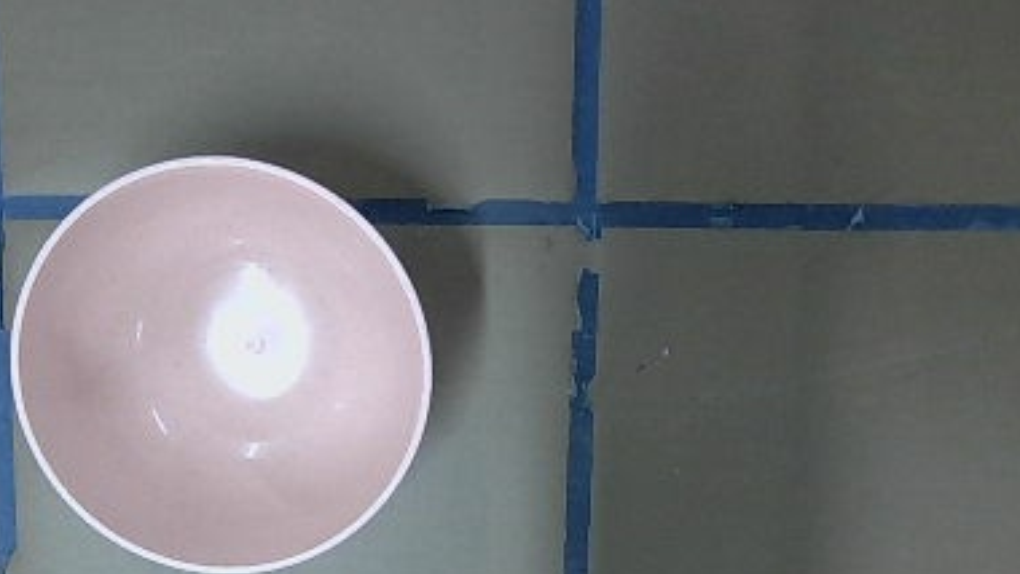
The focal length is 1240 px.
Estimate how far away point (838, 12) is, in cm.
47.7
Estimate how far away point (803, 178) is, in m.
0.487
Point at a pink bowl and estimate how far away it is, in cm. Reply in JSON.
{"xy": [224, 363], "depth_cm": 50.0}
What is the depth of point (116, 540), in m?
0.492
